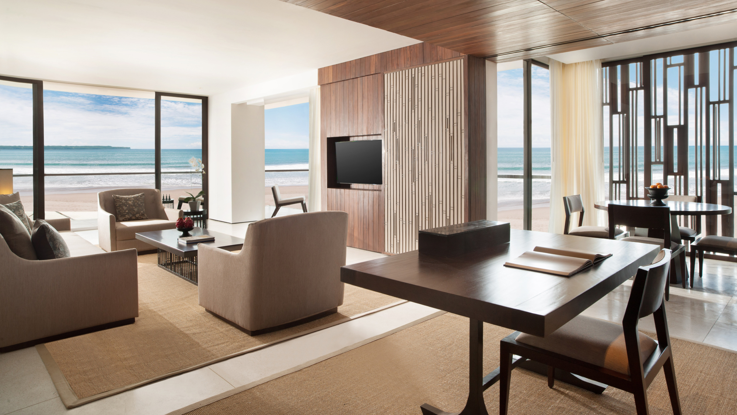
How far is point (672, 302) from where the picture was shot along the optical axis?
3.36 m

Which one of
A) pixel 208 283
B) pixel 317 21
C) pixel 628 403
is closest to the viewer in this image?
pixel 628 403

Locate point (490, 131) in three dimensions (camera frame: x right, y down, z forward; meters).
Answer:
(1.28, -0.80, 4.53)

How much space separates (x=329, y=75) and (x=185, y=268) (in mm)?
3200

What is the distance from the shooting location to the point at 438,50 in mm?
4582

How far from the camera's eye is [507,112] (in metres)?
17.9

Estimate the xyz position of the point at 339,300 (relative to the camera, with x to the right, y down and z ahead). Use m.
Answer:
(-0.21, 0.68, 3.17)

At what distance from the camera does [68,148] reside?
17828mm

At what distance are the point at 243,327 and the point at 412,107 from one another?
3.14 meters

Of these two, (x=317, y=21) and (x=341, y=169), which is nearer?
(x=317, y=21)

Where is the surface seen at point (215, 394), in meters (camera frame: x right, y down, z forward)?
(-0.72, 0.88, 2.01)

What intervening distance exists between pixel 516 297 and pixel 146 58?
5.85m

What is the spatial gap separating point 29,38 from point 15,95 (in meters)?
11.4

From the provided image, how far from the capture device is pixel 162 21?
408 cm

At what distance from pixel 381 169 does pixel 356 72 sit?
1.33 metres

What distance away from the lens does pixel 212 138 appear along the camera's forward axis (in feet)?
28.1

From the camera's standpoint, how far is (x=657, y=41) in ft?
15.0

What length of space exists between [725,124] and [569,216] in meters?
2.03

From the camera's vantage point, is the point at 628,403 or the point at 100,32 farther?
the point at 100,32

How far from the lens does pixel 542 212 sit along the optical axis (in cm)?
1650

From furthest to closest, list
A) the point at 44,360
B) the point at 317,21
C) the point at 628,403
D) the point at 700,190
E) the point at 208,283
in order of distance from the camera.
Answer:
the point at 700,190, the point at 317,21, the point at 208,283, the point at 44,360, the point at 628,403

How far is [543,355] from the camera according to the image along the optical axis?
152 centimetres

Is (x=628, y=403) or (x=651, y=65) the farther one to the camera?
(x=651, y=65)
